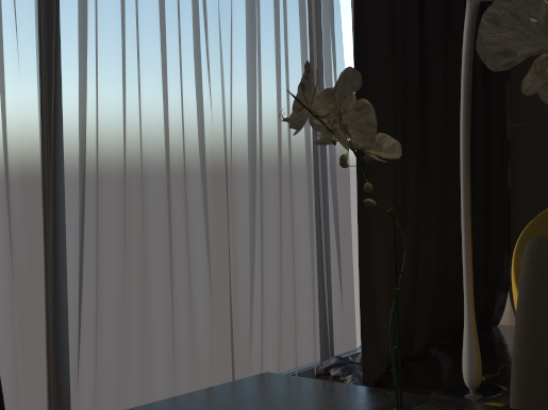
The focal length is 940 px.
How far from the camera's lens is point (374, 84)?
16.3 feet

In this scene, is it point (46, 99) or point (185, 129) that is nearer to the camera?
point (46, 99)

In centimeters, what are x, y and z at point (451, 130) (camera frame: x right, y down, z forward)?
(110, -46, 572)

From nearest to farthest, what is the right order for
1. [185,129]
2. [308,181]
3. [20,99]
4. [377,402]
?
[377,402]
[20,99]
[185,129]
[308,181]

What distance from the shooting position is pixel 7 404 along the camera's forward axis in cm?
353

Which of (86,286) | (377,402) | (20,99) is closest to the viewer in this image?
(377,402)

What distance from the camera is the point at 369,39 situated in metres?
4.96

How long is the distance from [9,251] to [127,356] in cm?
81

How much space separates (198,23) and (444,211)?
2029mm

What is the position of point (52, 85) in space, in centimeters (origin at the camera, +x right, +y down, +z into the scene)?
(-87, -47, 369)

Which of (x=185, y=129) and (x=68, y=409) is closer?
(x=68, y=409)

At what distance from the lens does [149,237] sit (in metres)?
4.16

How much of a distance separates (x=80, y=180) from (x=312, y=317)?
5.80 ft

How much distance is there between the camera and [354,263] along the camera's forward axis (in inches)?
220

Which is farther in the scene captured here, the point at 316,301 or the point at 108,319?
the point at 316,301

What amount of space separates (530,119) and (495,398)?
2.59 metres

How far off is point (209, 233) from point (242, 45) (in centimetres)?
97

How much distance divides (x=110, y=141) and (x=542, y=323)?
2.61 m

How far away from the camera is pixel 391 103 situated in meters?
4.98

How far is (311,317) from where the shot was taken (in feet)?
16.5

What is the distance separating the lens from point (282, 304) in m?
4.91

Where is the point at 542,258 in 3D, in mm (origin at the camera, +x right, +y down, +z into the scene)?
(483, 97, 1676)

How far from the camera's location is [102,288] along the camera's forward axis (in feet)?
12.9
